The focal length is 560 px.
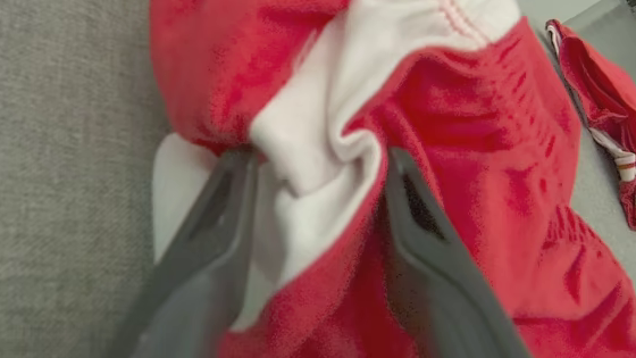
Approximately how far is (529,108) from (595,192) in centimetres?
29.0

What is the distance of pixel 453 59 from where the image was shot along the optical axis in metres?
0.099

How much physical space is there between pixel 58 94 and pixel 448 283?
93 mm

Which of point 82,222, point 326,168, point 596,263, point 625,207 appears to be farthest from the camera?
point 625,207

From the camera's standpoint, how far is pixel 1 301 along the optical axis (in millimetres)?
98

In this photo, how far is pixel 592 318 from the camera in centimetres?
14.4

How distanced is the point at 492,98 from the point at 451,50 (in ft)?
0.039

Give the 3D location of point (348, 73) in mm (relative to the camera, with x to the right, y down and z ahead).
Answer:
(5, -19, 95)

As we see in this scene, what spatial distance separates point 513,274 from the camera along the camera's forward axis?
10.9 cm

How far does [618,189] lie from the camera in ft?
1.337

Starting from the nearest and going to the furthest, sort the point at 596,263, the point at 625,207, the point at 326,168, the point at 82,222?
the point at 326,168, the point at 82,222, the point at 596,263, the point at 625,207

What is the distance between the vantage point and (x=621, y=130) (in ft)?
1.355

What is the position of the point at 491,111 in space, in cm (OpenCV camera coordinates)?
(3.2, -1.3, 10.2)

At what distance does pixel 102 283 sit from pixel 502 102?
0.282 feet

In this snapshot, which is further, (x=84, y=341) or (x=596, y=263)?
(x=596, y=263)

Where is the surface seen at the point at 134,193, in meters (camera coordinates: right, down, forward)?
(-0.042, 0.003, 0.124)

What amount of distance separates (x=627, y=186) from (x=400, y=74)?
1.174 feet

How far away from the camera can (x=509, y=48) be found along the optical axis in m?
0.105

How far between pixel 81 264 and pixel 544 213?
93mm

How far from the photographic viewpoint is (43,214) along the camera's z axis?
10.8 cm

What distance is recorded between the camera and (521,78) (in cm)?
10.7

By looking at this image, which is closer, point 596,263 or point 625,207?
point 596,263
